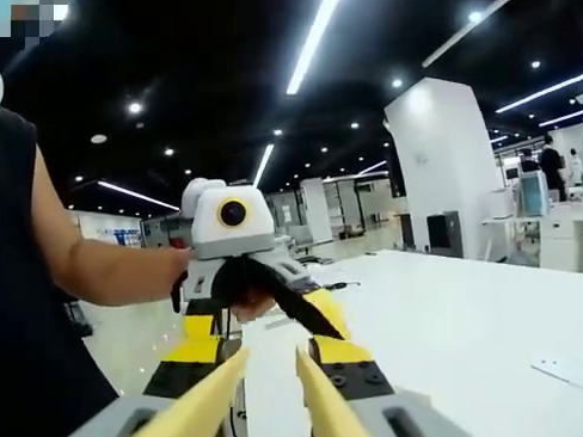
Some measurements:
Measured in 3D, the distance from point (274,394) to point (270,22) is 8 ft.
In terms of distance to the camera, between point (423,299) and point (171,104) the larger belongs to point (171,104).
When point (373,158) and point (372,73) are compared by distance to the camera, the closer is point (372,73).
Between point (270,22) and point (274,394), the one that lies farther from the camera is point (270,22).
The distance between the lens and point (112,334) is 9 ft.
